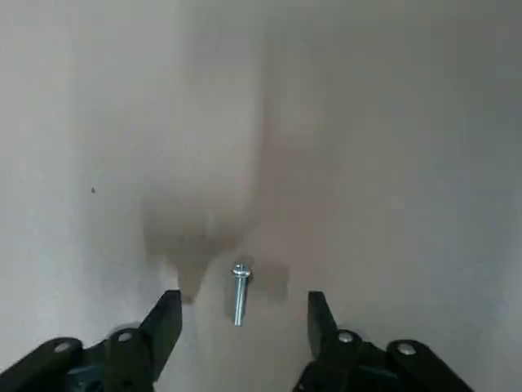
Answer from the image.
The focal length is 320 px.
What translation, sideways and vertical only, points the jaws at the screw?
Left 0.3 cm / up 0.2 cm.
